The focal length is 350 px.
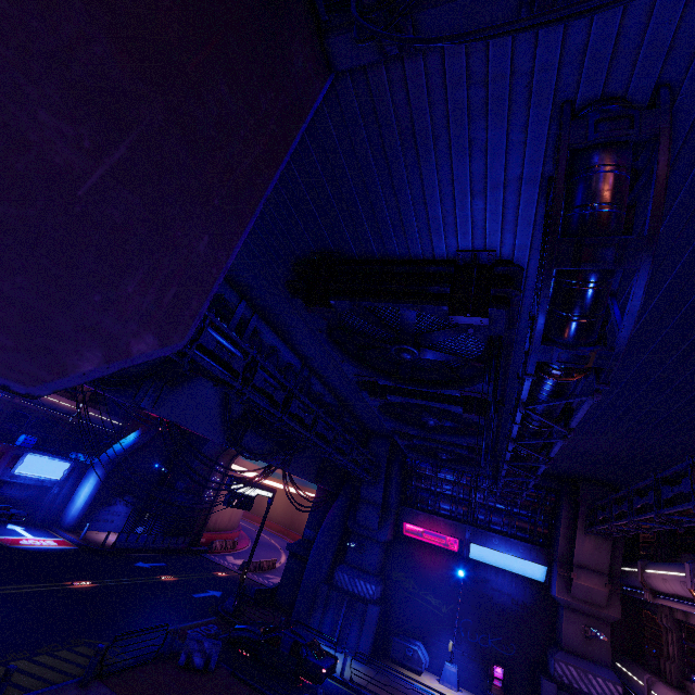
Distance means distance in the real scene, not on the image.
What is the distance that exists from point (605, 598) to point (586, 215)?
23.2 m

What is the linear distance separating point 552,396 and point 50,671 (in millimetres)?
17804

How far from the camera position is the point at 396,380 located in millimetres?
11695

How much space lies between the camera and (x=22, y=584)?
55.0ft

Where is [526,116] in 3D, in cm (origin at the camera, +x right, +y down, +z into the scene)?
(245, -316, 476)

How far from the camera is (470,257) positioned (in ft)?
23.8

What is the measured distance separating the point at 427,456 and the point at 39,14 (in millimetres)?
22701

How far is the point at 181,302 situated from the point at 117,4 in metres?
1.92

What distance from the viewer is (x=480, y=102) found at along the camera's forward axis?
4766 millimetres

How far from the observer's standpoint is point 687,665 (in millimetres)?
15148

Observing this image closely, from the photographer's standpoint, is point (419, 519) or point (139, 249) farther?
point (419, 519)

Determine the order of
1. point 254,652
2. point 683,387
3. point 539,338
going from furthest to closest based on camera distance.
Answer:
point 254,652 > point 683,387 > point 539,338

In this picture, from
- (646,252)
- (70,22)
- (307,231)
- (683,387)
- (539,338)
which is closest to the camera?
(70,22)

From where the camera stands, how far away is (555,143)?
495 centimetres

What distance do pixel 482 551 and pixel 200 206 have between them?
27336mm

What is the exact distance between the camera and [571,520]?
19797mm

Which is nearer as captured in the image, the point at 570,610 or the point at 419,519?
the point at 570,610

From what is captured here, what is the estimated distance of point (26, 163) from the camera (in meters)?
1.88

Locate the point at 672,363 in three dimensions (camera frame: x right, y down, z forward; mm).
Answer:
(7934, 384, 8477)

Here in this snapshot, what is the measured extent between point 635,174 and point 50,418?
42144 mm

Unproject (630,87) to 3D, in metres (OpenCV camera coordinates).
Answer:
(3.40, -3.12, 4.17)

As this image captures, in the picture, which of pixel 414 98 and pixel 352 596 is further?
pixel 352 596

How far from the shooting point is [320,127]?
5.75m
